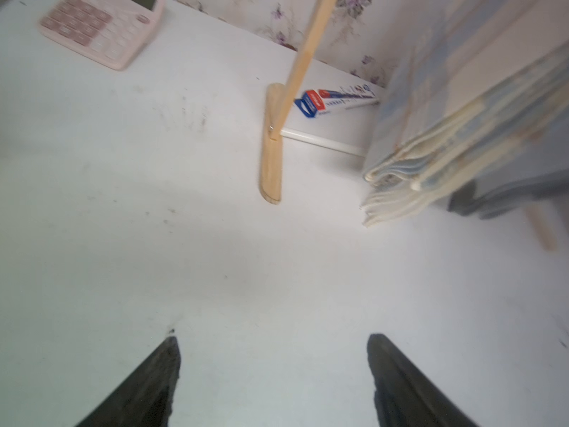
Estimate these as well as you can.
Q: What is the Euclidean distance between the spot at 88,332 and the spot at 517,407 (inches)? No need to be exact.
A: About 20 inches apart.
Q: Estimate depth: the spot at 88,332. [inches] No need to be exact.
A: I'd estimate 8 inches.
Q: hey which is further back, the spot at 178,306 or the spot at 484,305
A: The spot at 484,305 is the more distant one.
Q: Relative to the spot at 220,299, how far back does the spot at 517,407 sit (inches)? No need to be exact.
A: 3 inches farther.
